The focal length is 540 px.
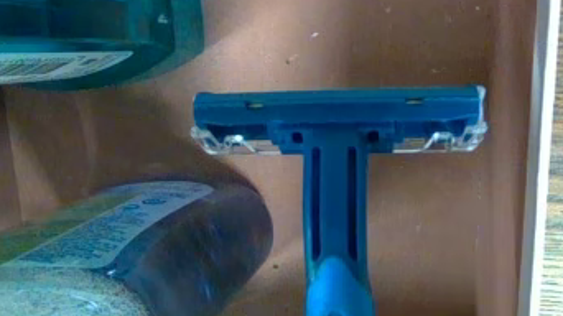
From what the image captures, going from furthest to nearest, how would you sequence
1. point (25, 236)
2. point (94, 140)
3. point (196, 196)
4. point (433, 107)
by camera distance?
point (94, 140) → point (196, 196) → point (25, 236) → point (433, 107)

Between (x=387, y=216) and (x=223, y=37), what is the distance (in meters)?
0.089

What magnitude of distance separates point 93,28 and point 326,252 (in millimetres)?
91

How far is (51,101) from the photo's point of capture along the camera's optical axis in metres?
0.222

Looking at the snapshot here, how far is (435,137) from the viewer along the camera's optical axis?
91mm

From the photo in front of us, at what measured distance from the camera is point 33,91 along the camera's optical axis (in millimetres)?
223

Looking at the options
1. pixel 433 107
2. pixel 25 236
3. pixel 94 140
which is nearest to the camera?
pixel 433 107

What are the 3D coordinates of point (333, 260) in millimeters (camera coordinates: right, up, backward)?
(8, -16, -83)

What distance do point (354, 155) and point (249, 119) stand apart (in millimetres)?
19

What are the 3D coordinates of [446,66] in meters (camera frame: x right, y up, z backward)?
(0.056, 0.031, -0.178)

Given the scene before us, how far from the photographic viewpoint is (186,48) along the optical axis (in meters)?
0.184

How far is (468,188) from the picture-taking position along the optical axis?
18.3cm

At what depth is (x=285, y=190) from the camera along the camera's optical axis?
203mm

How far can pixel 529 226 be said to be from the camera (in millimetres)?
95

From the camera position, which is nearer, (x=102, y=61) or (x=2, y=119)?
(x=102, y=61)

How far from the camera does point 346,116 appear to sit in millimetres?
91

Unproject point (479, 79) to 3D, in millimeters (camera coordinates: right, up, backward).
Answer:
(67, 26, -176)

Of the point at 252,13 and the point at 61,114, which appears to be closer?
the point at 252,13

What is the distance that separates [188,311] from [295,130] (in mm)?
71

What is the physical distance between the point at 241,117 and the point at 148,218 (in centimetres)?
7.7

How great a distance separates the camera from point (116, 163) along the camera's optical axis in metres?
0.220

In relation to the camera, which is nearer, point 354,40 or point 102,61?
point 102,61
